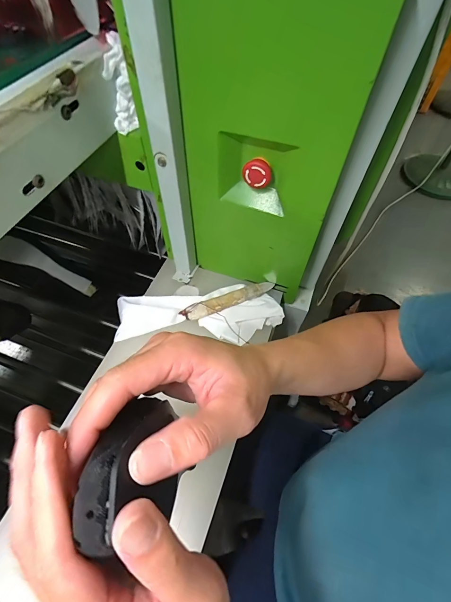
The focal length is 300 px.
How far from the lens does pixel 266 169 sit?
37.5 cm

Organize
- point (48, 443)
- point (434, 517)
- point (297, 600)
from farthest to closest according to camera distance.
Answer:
1. point (297, 600)
2. point (434, 517)
3. point (48, 443)

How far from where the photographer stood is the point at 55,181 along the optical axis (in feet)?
1.064

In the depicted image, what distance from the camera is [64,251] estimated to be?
23.20 inches

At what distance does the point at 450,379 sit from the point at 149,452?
0.254 m

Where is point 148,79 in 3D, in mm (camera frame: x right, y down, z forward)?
(-76, -219, 300)

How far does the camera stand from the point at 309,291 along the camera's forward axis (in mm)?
600

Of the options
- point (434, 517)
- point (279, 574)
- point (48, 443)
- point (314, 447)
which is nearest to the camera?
point (48, 443)

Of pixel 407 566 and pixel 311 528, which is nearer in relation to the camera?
pixel 407 566

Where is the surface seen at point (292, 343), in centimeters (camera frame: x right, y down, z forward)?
(6.4, 4.1, 29.0)

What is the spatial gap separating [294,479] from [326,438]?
162 millimetres

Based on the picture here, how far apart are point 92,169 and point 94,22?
6.88 inches

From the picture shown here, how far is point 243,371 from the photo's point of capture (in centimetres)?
20.8

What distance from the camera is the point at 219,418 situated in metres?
0.173

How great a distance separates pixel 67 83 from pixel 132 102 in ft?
0.267

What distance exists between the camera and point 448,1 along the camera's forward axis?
0.330 metres

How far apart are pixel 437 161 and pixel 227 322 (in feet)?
6.901

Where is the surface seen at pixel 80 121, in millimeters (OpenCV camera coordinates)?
(-163, -200, 338)

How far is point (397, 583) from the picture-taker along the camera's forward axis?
0.214 meters

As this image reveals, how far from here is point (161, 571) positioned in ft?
0.453

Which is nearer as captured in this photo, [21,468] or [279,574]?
[21,468]

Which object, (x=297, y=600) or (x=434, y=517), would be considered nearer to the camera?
(x=434, y=517)

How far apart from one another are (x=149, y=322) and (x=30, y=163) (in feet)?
0.917
